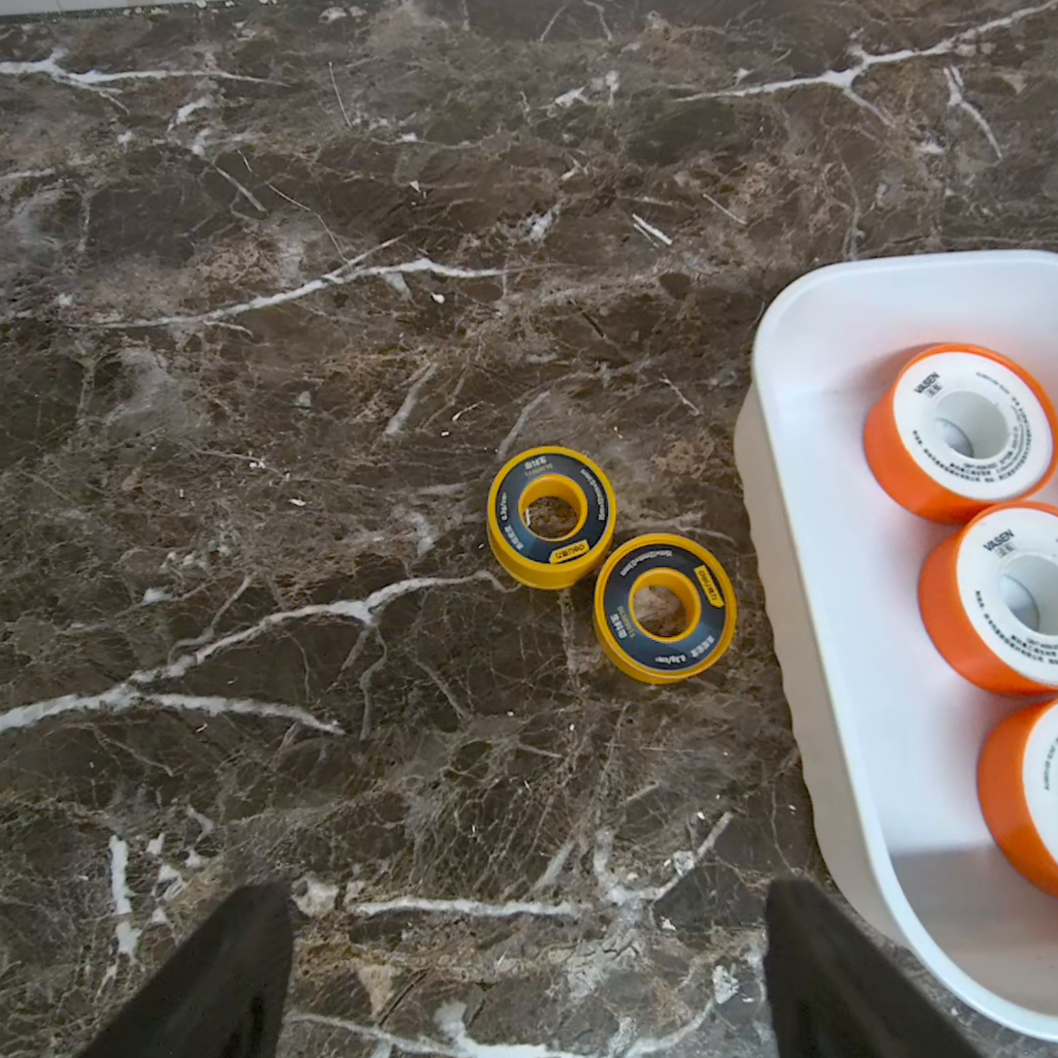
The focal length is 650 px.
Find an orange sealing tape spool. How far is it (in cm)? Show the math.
Position in the image: (959, 426)
Edges: (873, 473), (1042, 389)
Size in the image = √((1042 − 873)² + (473 − 389)²) = 189 px
Real size ≈ 7.9 cm
Distance from the camera = focal length × real size ÷ size in the image = 650 × 7.9 ÷ 189 = 27.2 cm
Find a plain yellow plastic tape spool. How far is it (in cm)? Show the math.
Position in the image: (545, 562)
Edges: (551, 446), (551, 589)
Size in the image = 589 − 446 = 143 px
Real size ≈ 5.8 cm
Distance from the camera = focal length × real size ÷ size in the image = 650 × 5.8 ÷ 143 = 26.4 cm
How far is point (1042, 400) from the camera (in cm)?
28.0
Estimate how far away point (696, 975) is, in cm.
23.4
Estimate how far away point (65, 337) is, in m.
0.32
